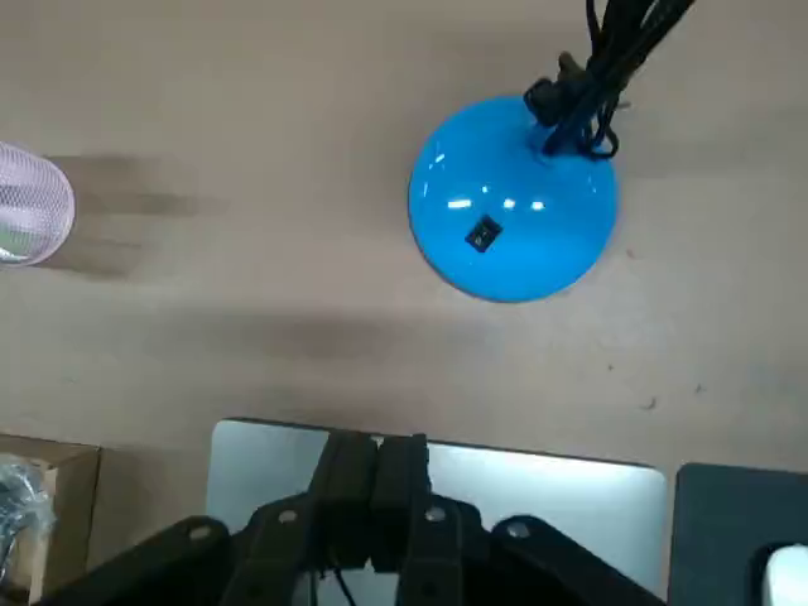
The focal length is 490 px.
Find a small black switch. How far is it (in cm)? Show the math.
Pixel: (480, 235)
Opposite edges: (472, 247), (494, 221)
Span in pixels = √((494 − 472)² + (247 − 221)²) = 34 px
Actual span ≈ 2.1 cm
Depth = focal length × actual span / span in pixels = 490 × 2.1 / 34 = 30.3 cm
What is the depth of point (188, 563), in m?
0.090
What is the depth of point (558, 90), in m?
0.266
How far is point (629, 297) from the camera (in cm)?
33.2
